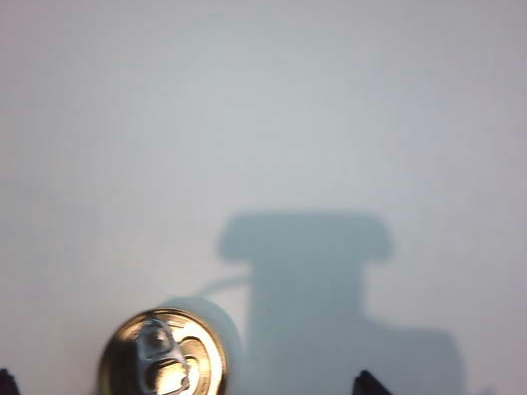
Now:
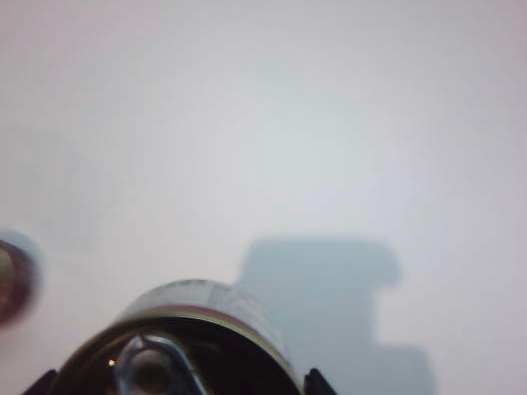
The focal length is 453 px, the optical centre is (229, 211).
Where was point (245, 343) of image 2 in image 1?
moved
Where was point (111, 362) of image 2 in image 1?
moved
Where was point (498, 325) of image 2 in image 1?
[274, 99]
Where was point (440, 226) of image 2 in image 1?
[214, 22]
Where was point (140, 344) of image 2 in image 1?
moved
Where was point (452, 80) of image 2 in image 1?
out of view
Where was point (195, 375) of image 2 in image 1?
moved
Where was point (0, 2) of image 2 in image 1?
out of view
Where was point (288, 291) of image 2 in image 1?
[78, 111]
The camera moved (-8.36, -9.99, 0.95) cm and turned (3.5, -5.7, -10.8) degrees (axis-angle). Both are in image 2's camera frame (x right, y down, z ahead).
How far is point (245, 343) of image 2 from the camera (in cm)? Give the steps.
Same point in image 1: it moved, so can't triangulate
Depth ≈ 8.4 cm
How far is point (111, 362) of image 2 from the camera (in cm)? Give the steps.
Same point in image 1: it moved, so can't triangulate
Depth ≈ 8.2 cm
